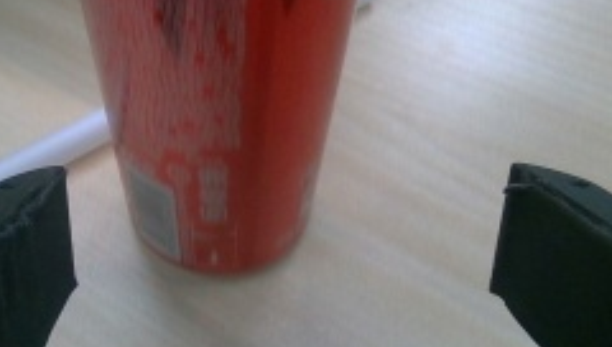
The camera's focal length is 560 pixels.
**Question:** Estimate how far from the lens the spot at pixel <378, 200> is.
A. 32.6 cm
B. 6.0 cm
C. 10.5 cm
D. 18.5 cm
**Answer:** D

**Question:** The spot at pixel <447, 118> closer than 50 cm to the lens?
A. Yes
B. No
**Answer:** A

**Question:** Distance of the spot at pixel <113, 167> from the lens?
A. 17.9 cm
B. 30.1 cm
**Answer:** A

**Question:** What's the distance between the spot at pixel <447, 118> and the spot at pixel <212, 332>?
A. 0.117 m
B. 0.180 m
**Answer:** A

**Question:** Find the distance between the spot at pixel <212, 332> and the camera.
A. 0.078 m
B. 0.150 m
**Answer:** B

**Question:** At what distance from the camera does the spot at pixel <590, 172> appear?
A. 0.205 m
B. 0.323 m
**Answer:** A

